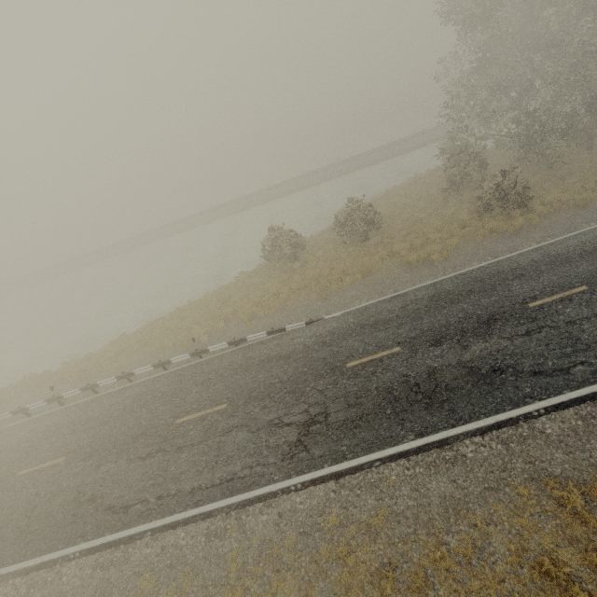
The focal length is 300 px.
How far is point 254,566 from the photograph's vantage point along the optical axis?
7.82m

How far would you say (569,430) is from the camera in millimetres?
8086

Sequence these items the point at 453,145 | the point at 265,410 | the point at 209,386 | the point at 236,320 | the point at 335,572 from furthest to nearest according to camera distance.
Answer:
the point at 453,145 > the point at 236,320 > the point at 209,386 > the point at 265,410 > the point at 335,572

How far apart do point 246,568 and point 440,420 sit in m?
6.78

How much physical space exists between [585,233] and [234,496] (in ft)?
61.3

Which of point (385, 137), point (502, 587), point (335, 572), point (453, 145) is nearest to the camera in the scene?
point (502, 587)

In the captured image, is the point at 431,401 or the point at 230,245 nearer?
the point at 431,401

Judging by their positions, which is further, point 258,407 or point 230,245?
point 230,245

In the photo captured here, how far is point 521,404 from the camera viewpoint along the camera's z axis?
8.84m

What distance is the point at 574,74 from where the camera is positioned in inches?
659

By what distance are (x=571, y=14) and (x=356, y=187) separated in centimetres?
1937

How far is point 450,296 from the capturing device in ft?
44.0

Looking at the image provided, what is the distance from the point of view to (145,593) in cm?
809

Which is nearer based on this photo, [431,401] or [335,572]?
[335,572]

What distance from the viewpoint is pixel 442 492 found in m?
7.84

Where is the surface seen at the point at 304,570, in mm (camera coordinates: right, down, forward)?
(151, 6782, 7445)
